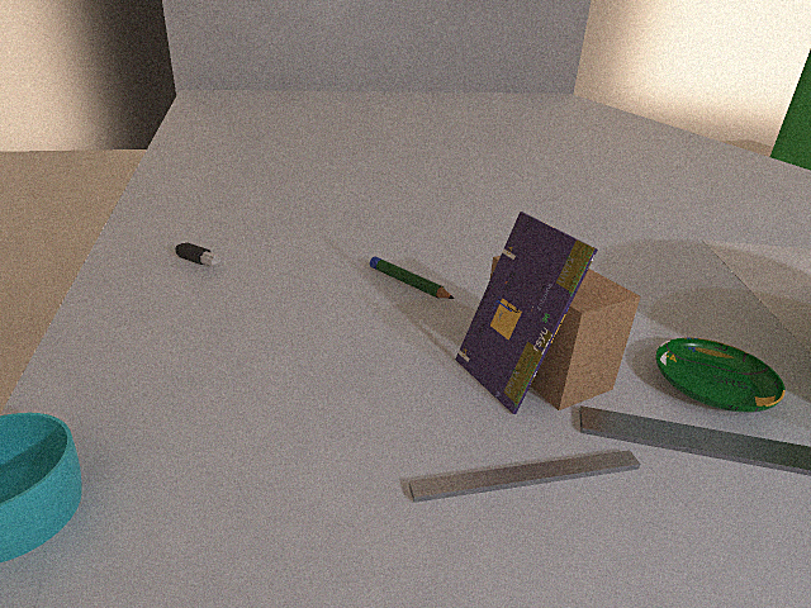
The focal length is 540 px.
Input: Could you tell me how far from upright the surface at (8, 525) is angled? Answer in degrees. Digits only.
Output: 3
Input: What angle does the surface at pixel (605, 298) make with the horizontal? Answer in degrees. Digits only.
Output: 0
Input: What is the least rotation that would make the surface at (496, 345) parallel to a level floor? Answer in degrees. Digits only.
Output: 70
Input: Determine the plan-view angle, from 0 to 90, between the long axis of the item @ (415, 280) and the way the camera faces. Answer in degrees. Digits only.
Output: 49
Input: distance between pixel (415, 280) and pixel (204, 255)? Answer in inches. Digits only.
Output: 8.2
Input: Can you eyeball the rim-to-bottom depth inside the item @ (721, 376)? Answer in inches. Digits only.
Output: 0.4
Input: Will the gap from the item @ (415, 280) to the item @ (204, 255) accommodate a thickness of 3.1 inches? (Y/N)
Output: Y
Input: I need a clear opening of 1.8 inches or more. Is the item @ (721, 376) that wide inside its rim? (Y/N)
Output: Y
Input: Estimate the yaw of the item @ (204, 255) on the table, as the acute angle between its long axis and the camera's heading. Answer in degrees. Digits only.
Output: 62
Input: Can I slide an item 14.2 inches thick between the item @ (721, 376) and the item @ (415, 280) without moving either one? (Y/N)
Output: N
